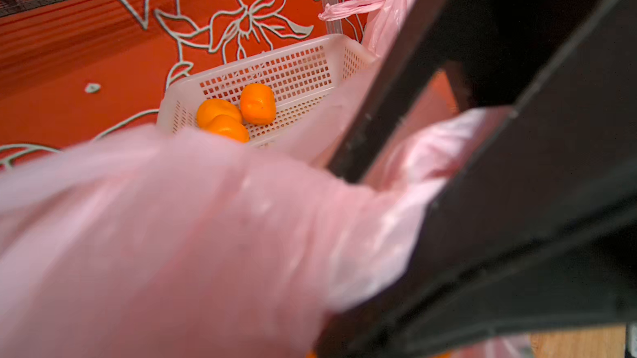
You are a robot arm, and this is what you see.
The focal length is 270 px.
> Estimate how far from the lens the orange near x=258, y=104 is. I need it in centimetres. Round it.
50 centimetres
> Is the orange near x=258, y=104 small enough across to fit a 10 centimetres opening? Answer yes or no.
Yes
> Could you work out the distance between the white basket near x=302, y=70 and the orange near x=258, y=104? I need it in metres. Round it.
0.13 metres
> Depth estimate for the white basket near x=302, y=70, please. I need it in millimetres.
582 millimetres
